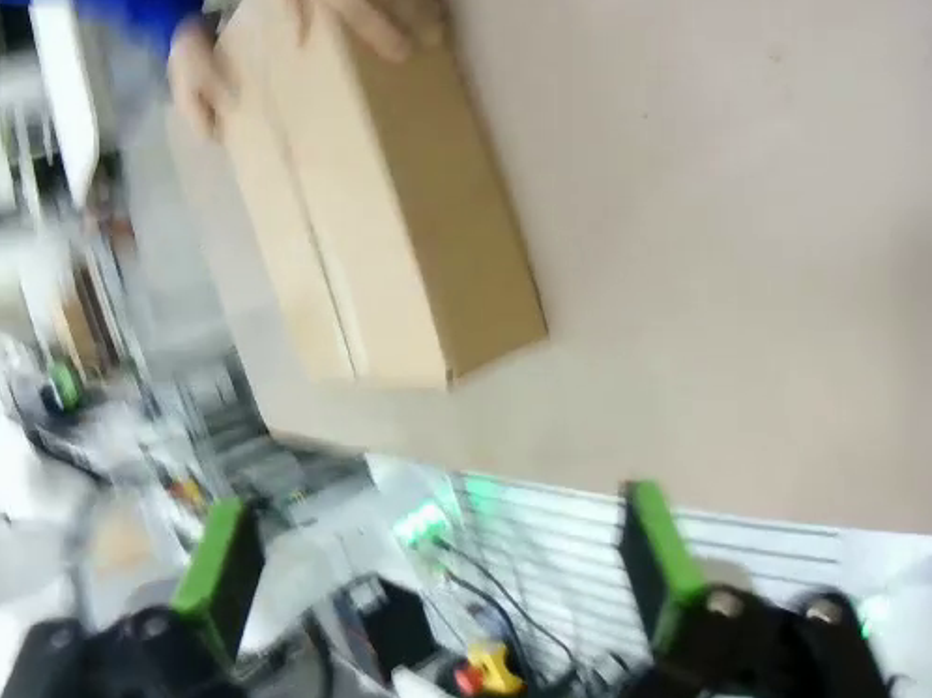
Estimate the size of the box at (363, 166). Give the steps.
Actual span ≈ 28.2 cm
Endpoints: (311, 12), (439, 387)
Span in the image = √((439 - 311)² + (387 - 12)²) = 396 px
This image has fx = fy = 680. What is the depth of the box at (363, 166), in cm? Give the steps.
Distance = focal length · actual span / span in the image = 680 · 28.2 / 396 = 48.4 cm
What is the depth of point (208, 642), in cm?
10.1
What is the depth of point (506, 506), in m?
0.87
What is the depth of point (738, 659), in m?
0.09
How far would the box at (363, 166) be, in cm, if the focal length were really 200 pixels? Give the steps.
Distance = focal length · actual span / span in the image = 200 · 28.2 / 396 = 14.2 cm
